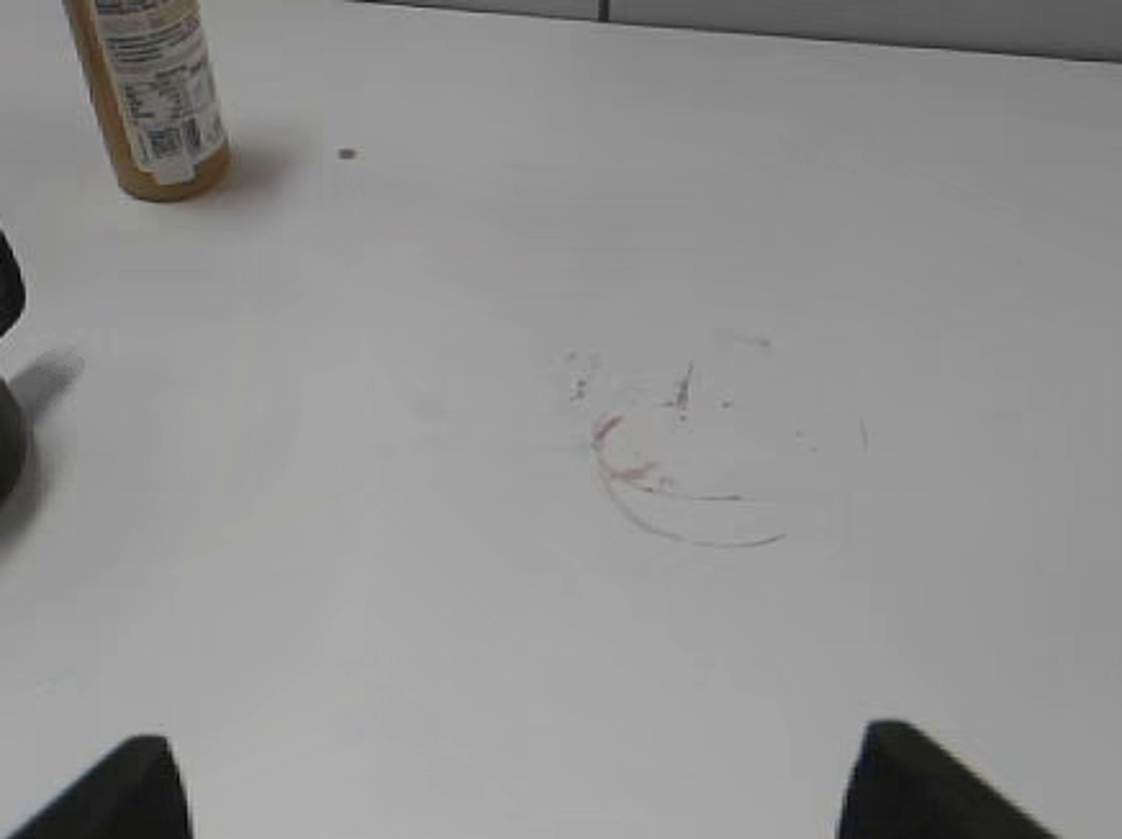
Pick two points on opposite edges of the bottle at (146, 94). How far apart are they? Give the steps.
Physical size ≈ 4.7 cm
Opposite edges: (97, 105), (212, 81)
Size in pixels = √((212 - 97)² + (105 - 81)²) = 117 px
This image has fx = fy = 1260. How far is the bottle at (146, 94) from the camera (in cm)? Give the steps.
Distance from the camera = focal length · physical size / size in pixels = 1260 · 4.7 / 117 = 50.6 cm
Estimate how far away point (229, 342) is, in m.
0.485
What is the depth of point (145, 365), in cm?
47.7
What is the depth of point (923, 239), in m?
0.517
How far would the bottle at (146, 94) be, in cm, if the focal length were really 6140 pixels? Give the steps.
Distance from the camera = focal length · physical size / size in pixels = 6140 · 4.7 / 117 = 246.6 cm
